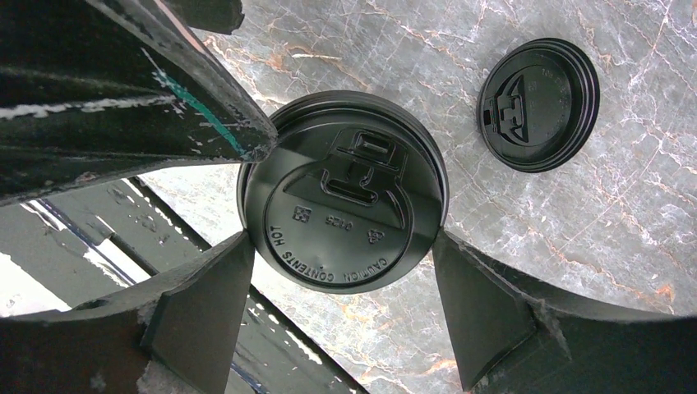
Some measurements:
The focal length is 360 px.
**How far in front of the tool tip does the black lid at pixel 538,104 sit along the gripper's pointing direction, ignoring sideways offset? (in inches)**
5.4 inches

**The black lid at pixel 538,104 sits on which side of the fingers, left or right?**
right

